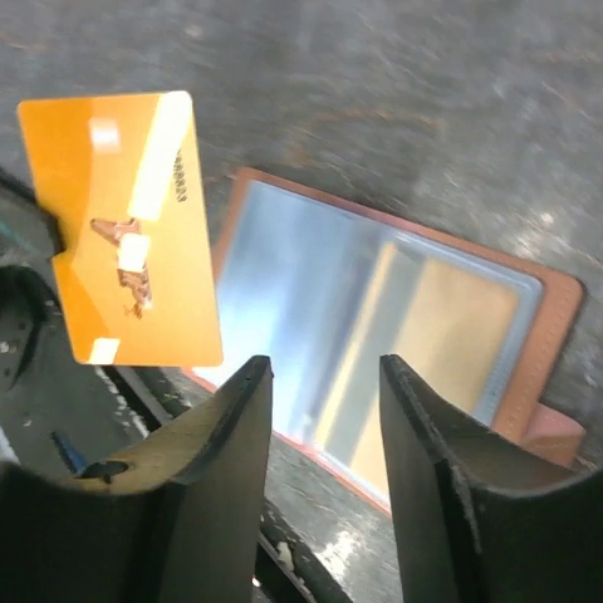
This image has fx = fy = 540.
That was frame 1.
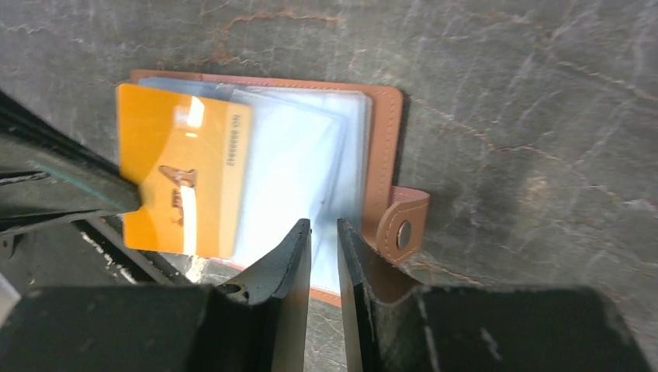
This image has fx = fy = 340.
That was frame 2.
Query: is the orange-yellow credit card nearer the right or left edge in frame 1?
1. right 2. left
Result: 2
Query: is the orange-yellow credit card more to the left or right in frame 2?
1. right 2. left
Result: 2
